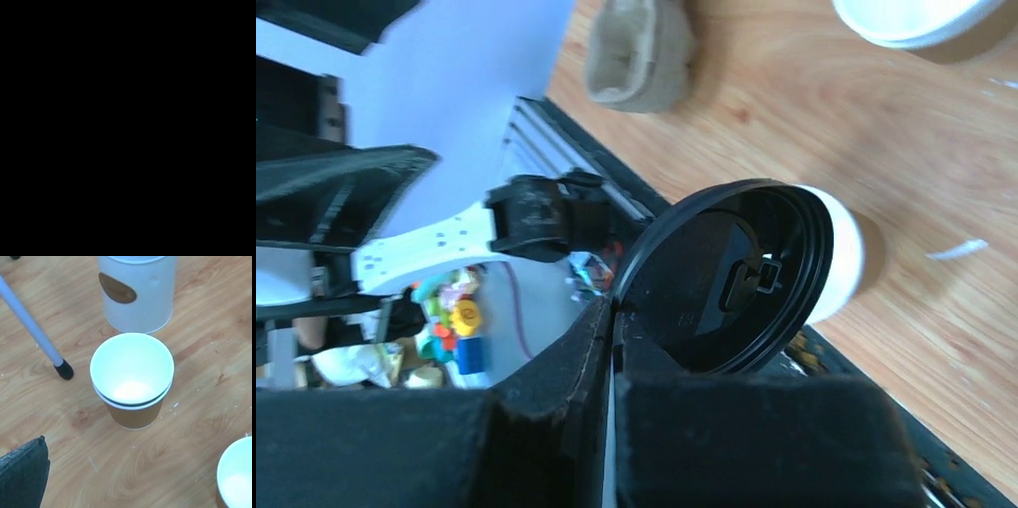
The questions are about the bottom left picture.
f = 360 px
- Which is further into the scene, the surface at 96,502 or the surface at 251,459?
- The surface at 96,502.
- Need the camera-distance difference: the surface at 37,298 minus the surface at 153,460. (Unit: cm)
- 14.4 centimetres.
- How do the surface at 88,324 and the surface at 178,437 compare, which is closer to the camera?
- The surface at 178,437.
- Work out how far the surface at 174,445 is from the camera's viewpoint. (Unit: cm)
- 44.3 centimetres.
